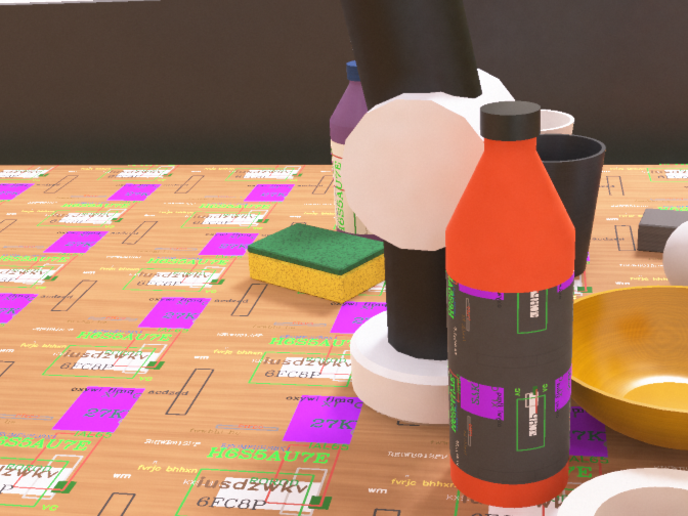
Question: camera to the block at pixel x=659, y=227 distance pls
Answer: 88 centimeters

Question: Determine whether the bottle at pixel x=510, y=319 is positioned farther from the camera than the spot at x=587, y=111. Yes or no?
Answer: no

Question: How far does the spot at x=372, y=370 lie from the point of view of this shot?
Answer: 65 centimeters

Question: Depth of the spot at x=325, y=183 from the viewer?
Answer: 113 centimeters

Question: How far is it from the block at pixel x=659, y=227 over to the bottle at pixel x=510, y=319?
Answer: 41 centimeters

Question: Is the spot at x=495, y=481 less than 20 centimeters out from the lens? Yes or no?
Answer: no

Question: Report the depth value at the spot at x=467, y=105.
Answer: 59 centimeters

